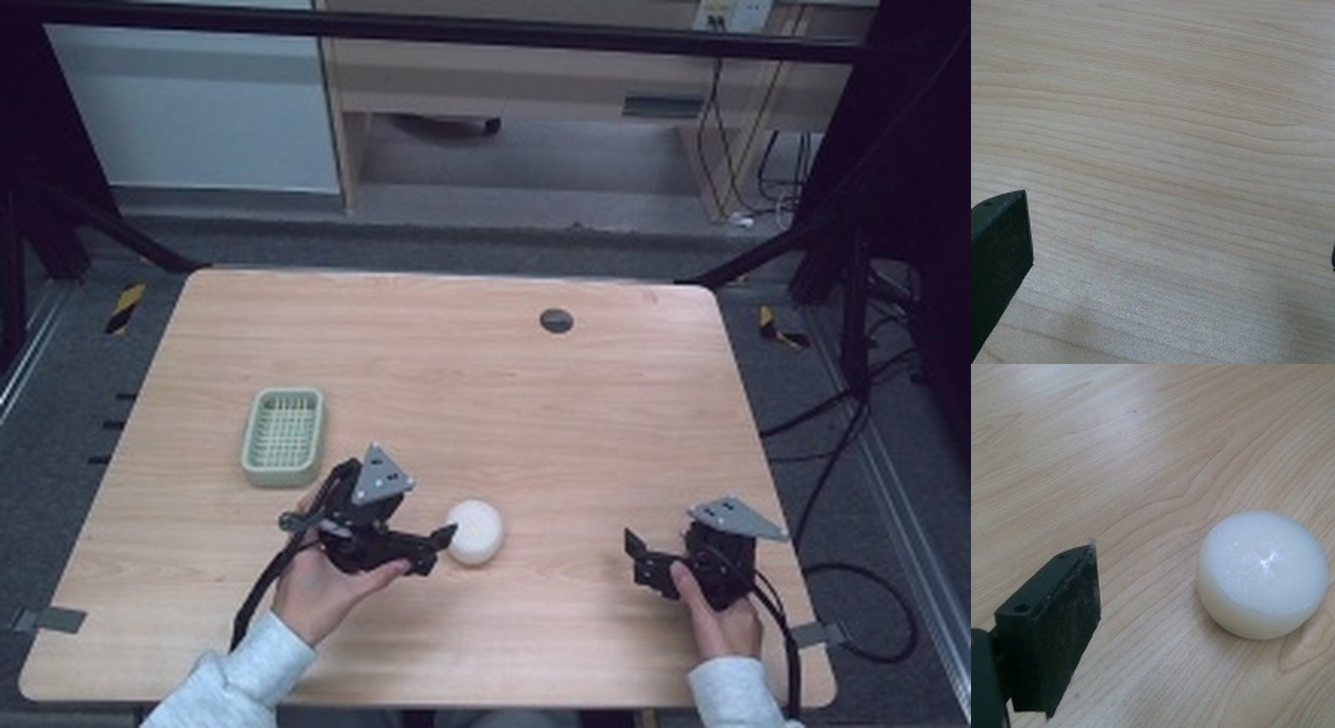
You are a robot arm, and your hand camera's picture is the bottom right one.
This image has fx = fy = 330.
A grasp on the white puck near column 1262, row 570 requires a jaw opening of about 6.3 centimeters.
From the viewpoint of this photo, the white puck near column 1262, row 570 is 15.6 centimeters away.
